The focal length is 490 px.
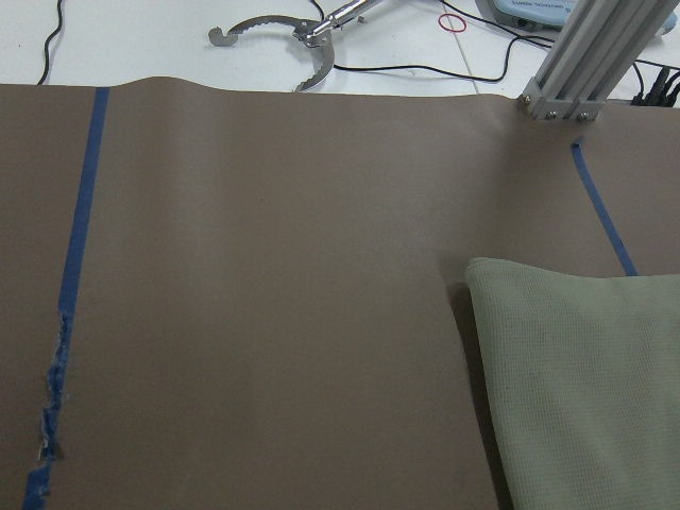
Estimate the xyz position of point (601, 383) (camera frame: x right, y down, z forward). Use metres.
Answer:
(0.173, 0.083, 0.326)

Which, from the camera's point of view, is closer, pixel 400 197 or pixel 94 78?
pixel 400 197

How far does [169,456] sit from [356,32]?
578 millimetres

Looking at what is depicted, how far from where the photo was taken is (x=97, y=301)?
11.92 inches

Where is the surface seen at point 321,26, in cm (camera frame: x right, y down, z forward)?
(-2.4, -28.8, 61.3)

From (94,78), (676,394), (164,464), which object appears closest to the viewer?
(164,464)

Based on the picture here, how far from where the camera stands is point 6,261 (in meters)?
0.307

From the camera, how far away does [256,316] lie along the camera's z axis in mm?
314

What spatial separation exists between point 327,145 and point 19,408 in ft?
0.894

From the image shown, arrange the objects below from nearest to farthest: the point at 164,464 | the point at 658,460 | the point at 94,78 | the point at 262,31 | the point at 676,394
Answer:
the point at 164,464, the point at 658,460, the point at 676,394, the point at 94,78, the point at 262,31

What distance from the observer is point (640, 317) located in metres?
0.359

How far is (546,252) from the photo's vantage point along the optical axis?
14.89 inches

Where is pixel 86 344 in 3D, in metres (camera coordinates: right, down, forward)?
(-0.148, 0.051, 0.288)

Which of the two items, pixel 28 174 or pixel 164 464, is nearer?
pixel 164 464

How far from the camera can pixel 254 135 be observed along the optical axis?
0.393m

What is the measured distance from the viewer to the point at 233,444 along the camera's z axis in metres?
0.272

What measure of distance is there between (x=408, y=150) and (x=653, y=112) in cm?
27.3

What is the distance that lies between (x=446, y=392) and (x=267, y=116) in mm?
256

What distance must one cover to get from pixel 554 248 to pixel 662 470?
0.535 feet

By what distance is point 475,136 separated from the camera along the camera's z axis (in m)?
0.431

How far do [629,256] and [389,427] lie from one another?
24.4cm

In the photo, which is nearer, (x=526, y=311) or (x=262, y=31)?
(x=526, y=311)

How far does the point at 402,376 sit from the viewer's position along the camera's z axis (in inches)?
12.12
